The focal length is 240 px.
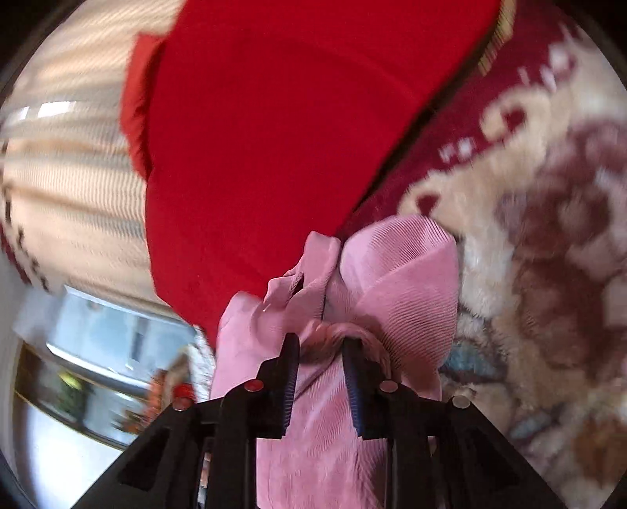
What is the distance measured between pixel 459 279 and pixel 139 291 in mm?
1527

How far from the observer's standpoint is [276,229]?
380 millimetres

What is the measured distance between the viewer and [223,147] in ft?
1.107

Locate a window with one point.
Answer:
[118, 333]

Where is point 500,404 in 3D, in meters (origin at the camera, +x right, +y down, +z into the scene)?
(0.093, 0.065, 0.082)

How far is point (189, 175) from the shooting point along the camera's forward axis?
1.357 ft

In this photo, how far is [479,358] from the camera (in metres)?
0.105

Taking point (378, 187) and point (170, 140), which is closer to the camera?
point (378, 187)

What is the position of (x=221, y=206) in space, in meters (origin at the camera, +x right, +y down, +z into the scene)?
(-0.181, -0.130, 0.420)

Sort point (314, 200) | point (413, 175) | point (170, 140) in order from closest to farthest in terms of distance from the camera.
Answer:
1. point (413, 175)
2. point (314, 200)
3. point (170, 140)

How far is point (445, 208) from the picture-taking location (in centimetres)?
15.1

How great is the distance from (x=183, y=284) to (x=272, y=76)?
0.681m

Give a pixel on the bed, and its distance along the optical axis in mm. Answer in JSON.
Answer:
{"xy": [251, 137], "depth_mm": 303}

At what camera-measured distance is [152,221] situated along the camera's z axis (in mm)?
600

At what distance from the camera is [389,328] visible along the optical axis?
0.377 feet

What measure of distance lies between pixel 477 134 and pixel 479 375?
0.165m

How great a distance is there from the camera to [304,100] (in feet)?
0.766

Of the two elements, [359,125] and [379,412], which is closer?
[379,412]

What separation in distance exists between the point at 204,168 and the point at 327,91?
11.06 inches
